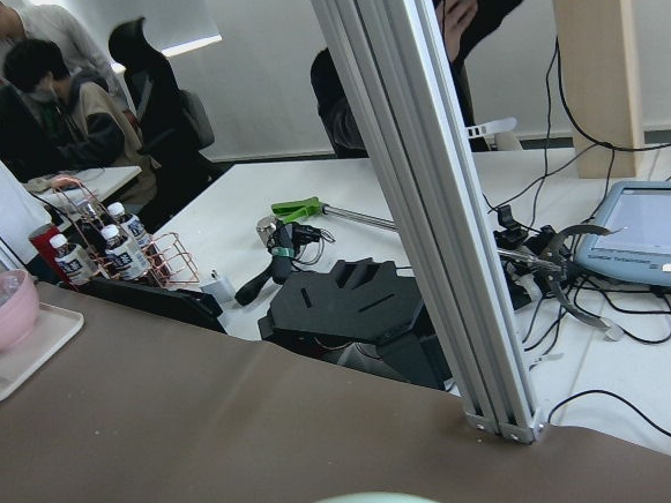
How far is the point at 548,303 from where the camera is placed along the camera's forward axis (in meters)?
0.770

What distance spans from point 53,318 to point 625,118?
112.4cm

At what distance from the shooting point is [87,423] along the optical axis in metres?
0.779

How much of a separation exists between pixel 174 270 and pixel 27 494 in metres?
0.639

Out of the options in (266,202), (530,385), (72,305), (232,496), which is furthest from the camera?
(266,202)

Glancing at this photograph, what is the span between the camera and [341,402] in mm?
629

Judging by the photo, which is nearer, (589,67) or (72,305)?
(589,67)

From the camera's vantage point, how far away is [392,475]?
1.734 ft

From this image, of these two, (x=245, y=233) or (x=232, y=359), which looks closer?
(x=232, y=359)

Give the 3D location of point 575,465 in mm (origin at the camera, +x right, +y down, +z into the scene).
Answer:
(212, 189, 469)

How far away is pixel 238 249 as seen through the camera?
125.5 cm

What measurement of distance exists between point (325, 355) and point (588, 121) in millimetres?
596

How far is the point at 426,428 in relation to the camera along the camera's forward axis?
0.556 meters

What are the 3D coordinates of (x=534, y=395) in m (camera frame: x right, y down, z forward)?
(0.182, 0.132, 0.489)

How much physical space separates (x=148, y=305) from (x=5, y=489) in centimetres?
35.4

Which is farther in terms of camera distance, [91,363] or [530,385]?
[91,363]

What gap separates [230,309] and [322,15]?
806mm

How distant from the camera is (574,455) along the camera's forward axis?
477mm

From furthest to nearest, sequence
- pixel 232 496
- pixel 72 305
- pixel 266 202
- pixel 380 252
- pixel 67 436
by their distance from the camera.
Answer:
pixel 266 202
pixel 72 305
pixel 380 252
pixel 67 436
pixel 232 496

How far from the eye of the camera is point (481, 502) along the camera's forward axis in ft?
1.560

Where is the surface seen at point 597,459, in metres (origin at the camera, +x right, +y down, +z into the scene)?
(0.230, 0.183, 0.467)

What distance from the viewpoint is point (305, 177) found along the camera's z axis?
144.4cm

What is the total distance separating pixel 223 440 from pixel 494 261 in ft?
1.379
